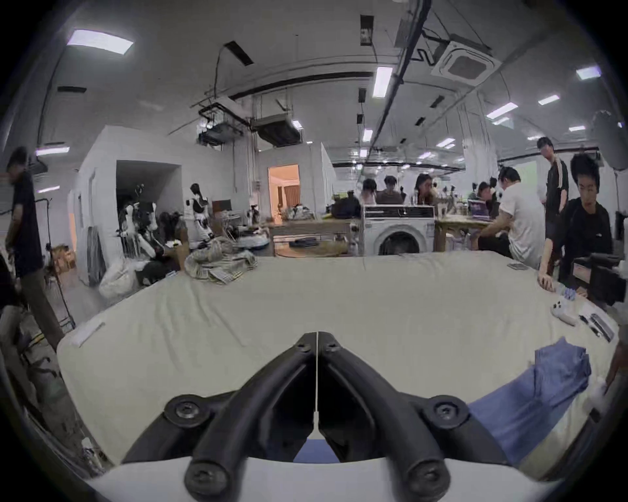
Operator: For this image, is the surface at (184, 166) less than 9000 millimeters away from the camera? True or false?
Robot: True.
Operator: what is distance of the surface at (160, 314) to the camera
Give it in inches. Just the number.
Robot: 17.3
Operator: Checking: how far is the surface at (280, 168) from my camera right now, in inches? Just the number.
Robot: 247.4
